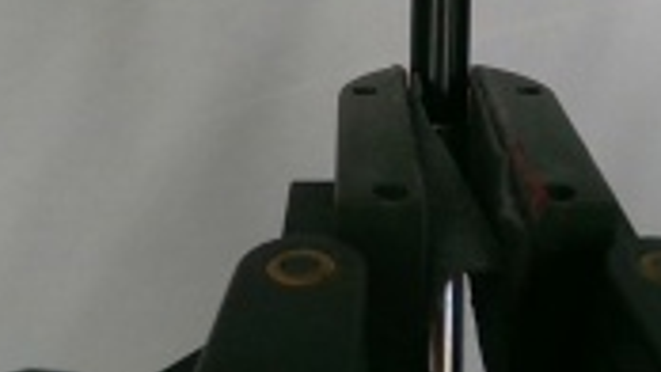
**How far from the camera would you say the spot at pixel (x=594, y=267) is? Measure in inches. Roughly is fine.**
3 inches

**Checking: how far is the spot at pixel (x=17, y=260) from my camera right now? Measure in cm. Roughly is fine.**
18 centimetres

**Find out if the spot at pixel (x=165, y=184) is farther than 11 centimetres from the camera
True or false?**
true

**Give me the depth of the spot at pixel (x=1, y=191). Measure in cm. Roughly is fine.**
18 centimetres

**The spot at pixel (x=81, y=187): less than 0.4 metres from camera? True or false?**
true

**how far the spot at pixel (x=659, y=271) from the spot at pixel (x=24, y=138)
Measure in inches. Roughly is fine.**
5 inches

